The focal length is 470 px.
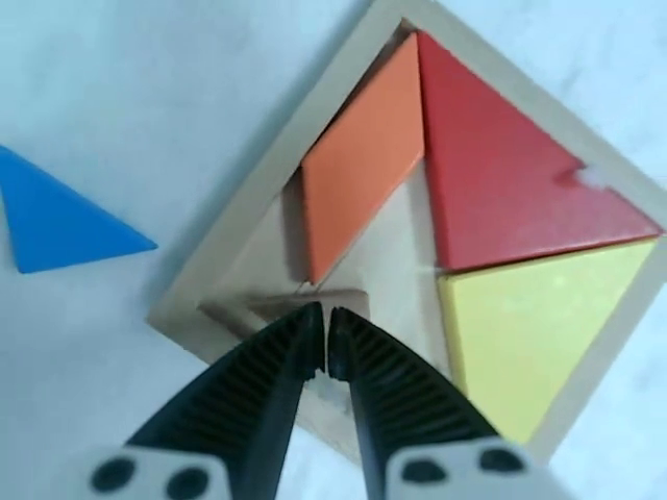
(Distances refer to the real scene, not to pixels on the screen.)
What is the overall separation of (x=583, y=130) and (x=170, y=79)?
0.115 meters

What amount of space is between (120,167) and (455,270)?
0.096 m

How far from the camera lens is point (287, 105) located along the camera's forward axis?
130mm

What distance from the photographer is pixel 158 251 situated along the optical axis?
0.418 ft

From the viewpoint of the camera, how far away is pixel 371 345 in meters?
0.108

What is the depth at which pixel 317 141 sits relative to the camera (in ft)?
0.416

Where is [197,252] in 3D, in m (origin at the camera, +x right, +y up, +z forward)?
(-0.039, -0.001, 0.123)

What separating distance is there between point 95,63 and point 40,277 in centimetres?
5.8

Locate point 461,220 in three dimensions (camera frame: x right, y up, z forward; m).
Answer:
(0.033, 0.008, 0.131)

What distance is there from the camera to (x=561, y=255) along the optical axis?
137 millimetres

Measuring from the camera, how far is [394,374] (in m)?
0.098

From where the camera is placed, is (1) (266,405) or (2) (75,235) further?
(2) (75,235)

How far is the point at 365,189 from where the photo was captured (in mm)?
127

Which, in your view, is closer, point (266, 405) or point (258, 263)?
point (266, 405)

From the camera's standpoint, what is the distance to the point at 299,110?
12.4cm

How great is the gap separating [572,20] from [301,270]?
0.356ft

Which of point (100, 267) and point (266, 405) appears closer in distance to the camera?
point (266, 405)

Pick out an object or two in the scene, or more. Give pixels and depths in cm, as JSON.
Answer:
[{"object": "tray", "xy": [282, 156], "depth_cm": 12.4}]
